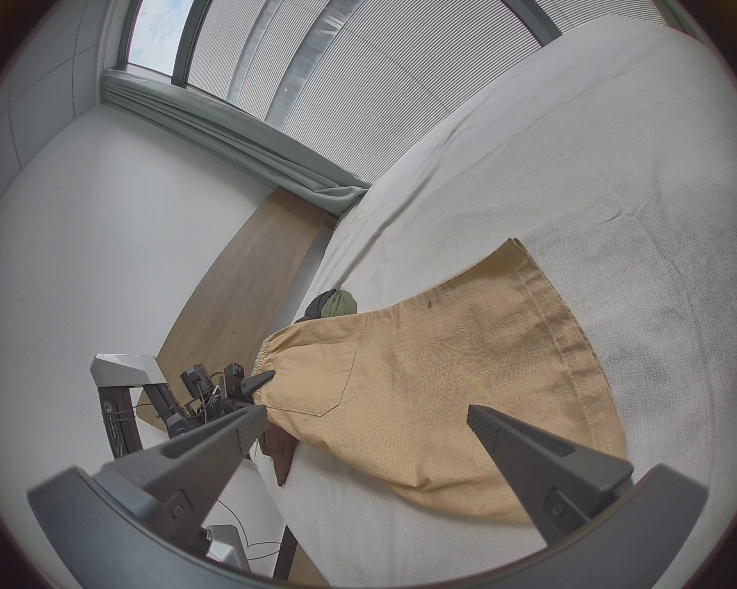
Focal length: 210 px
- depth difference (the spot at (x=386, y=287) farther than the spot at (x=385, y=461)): 25.5 centimeters
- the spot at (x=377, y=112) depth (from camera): 89.5 centimeters
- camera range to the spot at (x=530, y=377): 14.6 centimeters
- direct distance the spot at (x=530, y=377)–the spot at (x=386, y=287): 31.1 centimeters
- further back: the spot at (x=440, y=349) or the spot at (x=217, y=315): the spot at (x=217, y=315)
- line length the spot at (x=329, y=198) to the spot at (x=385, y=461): 128.7 centimeters
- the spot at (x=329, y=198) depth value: 119.8 centimeters
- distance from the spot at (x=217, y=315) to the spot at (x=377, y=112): 125.6 centimeters
